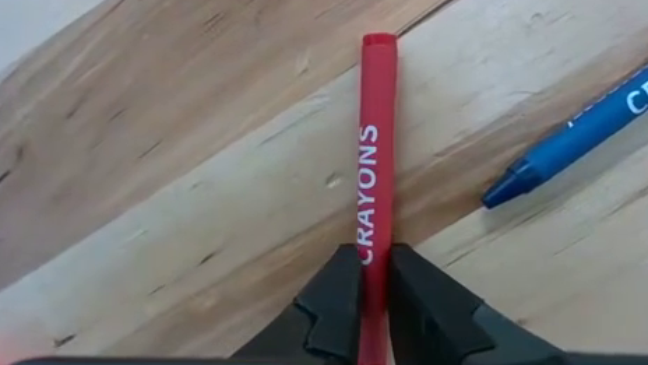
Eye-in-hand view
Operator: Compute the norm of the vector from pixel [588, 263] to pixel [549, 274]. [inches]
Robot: In the real scene, pixel [588, 263] and pixel [549, 274] are separated by 0.3 inches, point to point.
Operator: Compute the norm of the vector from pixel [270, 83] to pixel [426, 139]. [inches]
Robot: In the real scene, pixel [270, 83] and pixel [426, 139] are separated by 1.4 inches, point to point.
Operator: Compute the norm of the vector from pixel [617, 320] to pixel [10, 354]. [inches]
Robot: In the real scene, pixel [617, 320] and pixel [10, 354] are separated by 5.6 inches, point to point.
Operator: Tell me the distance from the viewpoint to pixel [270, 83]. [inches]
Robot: The estimated depth of pixel [270, 83] from the camera is 3.8 inches.
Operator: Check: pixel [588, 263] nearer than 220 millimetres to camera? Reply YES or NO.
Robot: YES.
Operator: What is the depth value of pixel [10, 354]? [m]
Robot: Pixel [10, 354] appears at a camera distance of 0.109 metres.
